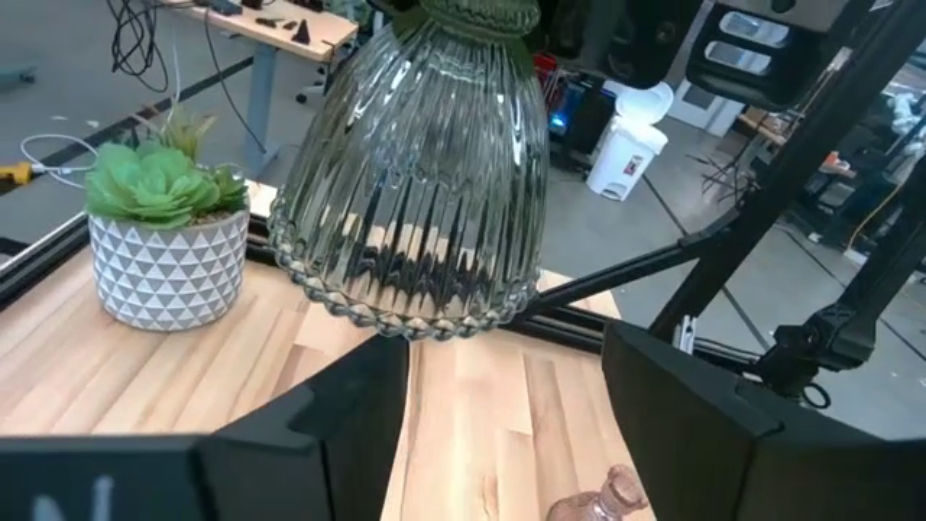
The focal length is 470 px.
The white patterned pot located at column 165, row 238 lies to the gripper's left.
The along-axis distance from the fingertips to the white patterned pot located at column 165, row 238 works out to 285 mm.
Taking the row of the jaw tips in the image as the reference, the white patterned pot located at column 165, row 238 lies above it.
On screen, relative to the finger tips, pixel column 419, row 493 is lower.
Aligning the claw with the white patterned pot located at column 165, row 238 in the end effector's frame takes 270 mm to the left and 59 mm down.
